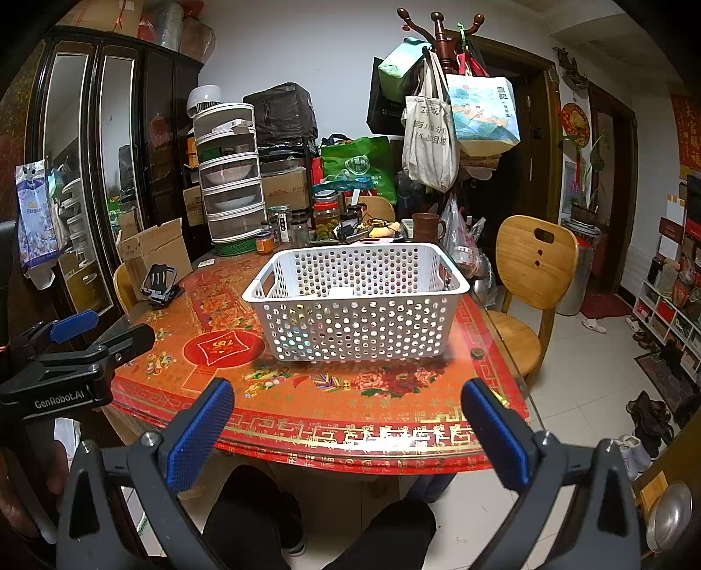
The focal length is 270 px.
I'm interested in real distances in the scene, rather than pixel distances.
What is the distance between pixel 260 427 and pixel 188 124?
6.971 ft

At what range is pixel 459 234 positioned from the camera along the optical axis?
1.122 meters

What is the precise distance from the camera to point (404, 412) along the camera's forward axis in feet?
1.087

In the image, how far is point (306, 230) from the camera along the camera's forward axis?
1.017 metres

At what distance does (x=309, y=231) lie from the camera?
1.034 m

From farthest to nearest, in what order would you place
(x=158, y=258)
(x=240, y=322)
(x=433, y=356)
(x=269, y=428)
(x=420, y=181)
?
1. (x=420, y=181)
2. (x=158, y=258)
3. (x=240, y=322)
4. (x=433, y=356)
5. (x=269, y=428)

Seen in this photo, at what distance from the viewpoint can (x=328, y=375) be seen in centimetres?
40.9

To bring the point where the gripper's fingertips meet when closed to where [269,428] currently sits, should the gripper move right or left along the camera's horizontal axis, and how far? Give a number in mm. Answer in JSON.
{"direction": "left", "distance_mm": 109}

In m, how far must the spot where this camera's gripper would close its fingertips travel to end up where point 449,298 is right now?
0.255

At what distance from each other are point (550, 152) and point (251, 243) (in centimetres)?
235.1

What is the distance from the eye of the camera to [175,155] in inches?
54.45

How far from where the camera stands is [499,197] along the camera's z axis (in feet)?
4.312

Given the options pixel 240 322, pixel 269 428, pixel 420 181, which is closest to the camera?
pixel 269 428

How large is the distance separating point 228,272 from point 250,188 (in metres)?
0.388

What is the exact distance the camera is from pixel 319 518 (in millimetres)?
696

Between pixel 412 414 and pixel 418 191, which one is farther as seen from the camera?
pixel 418 191

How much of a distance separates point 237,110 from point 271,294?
2.882 feet

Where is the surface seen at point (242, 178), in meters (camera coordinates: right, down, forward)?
(-0.436, -0.487, 0.965)

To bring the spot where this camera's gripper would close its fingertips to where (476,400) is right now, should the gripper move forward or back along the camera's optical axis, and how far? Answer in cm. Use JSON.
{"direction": "back", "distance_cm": 3.7}

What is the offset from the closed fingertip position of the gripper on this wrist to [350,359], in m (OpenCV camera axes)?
(0.001, 0.062, 0.296)

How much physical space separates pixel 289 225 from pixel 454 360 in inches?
34.93

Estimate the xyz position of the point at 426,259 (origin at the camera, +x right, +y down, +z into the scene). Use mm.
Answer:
(170, -84, 567)

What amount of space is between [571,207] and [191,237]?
300.5 cm

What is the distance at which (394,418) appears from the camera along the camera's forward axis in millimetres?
325

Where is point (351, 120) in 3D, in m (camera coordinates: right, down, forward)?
(0.021, -1.335, 1.713)

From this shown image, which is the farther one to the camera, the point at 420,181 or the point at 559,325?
the point at 559,325

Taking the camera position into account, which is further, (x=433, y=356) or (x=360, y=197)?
(x=360, y=197)
